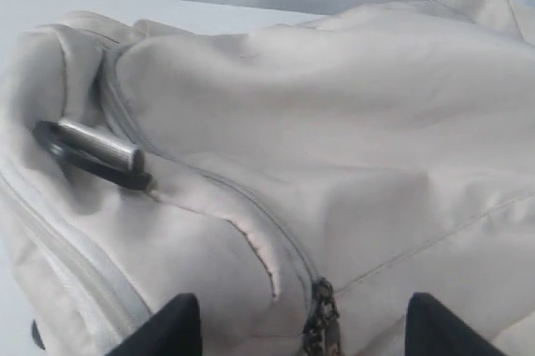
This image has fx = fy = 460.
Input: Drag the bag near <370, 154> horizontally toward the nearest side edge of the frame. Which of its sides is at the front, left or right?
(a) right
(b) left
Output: (a)
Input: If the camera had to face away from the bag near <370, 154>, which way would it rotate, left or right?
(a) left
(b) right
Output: (a)
